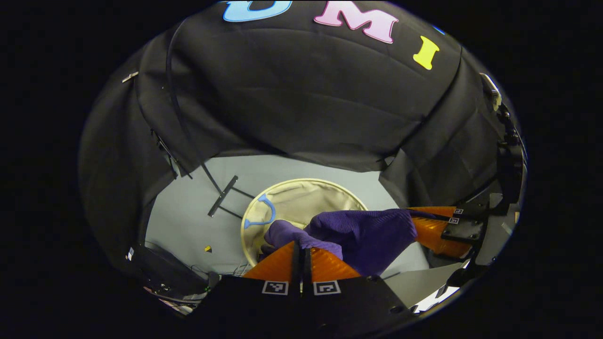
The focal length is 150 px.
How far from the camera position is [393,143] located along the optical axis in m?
0.832

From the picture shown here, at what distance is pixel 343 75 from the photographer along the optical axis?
1.511ft

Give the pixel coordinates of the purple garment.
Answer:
[363,233]

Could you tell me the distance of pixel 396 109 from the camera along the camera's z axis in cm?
59.3

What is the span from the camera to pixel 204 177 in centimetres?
77.5

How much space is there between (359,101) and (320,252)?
68.4cm

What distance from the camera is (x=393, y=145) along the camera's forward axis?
84.9cm

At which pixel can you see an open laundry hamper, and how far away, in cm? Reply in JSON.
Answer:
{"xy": [301, 197], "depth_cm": 51.6}

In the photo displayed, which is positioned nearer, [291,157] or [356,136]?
[356,136]

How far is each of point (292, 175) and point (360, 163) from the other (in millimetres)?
505

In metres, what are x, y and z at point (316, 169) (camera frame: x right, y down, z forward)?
(0.103, -0.020, 0.987)

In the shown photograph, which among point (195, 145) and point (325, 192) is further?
point (195, 145)

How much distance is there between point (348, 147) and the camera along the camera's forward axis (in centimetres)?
85.8

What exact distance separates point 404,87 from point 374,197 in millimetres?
811

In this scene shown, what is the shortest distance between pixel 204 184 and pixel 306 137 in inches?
26.23

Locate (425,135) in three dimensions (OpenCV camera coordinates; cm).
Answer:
(81.6, -27.4, 71.3)

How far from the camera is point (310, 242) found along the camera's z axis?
0.417 feet

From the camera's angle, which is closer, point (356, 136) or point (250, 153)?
point (356, 136)

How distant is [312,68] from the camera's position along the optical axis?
0.437 m

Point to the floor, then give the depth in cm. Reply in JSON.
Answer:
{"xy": [188, 221], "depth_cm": 59.3}
